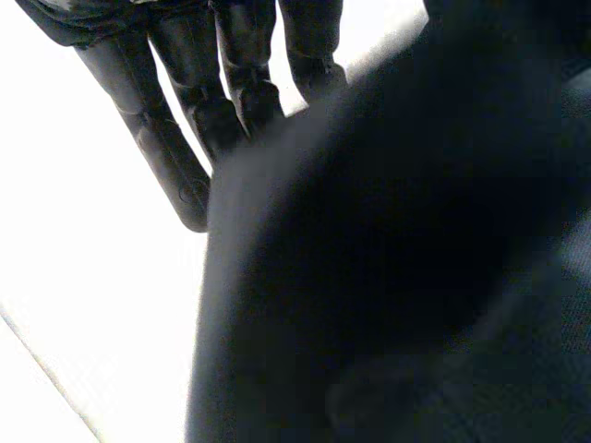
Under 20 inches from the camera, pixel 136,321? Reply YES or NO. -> NO
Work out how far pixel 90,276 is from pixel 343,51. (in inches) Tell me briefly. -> Looks like 23.3 inches.
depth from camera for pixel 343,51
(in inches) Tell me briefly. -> Close to 26.1 inches.
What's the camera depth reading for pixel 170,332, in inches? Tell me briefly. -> Around 24.2 inches.
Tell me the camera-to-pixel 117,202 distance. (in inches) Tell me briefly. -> Around 23.6 inches.
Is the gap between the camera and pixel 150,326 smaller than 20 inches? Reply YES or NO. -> NO
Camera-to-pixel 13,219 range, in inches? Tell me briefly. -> I'd estimate 22.7 inches.
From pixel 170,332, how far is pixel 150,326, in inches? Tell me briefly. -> Around 1.4 inches, point to point.
